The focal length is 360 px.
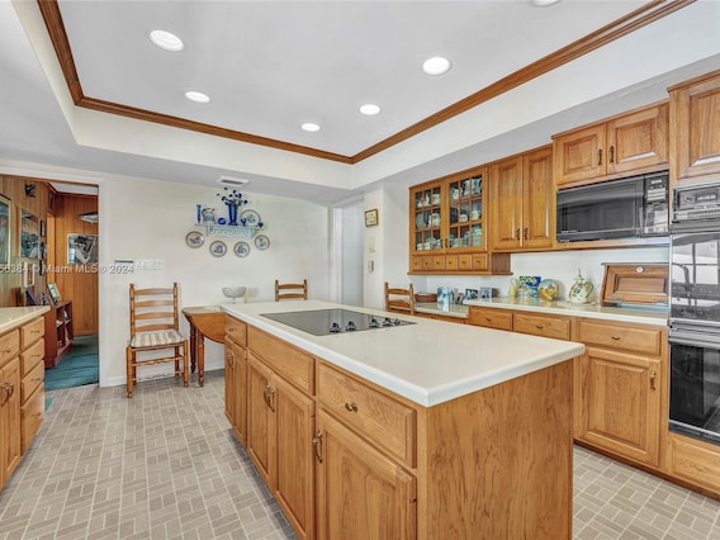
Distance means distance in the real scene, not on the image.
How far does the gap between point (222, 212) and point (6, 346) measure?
251 centimetres

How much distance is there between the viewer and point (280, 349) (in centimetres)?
157

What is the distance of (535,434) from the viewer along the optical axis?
1052mm

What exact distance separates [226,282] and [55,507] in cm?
261

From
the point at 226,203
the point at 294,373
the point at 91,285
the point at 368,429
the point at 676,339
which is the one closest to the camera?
the point at 368,429

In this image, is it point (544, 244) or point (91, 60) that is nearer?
point (91, 60)

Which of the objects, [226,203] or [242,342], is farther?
[226,203]

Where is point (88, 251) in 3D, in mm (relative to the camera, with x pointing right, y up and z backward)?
(-4562, 306, -6224)

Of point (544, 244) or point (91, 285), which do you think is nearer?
point (544, 244)

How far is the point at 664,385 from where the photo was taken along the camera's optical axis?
1806mm

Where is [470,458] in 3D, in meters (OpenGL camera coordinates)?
(0.28, -0.48, -0.89)

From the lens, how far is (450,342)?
1263 mm

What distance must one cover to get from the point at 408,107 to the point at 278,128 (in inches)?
46.3

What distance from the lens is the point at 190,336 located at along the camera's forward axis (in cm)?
396

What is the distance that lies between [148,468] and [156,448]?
0.82 ft

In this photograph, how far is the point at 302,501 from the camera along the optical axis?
1374 millimetres

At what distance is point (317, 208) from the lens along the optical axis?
190 inches

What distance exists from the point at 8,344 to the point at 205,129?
2060 millimetres

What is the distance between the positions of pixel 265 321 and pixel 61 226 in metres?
6.11

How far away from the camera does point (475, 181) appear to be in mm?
3255

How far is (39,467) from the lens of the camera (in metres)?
2.17

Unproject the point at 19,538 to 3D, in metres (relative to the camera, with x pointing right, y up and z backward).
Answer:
(-1.46, -1.16, -1.61)

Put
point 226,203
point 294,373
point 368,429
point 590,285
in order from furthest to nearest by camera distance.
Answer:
point 226,203
point 590,285
point 294,373
point 368,429
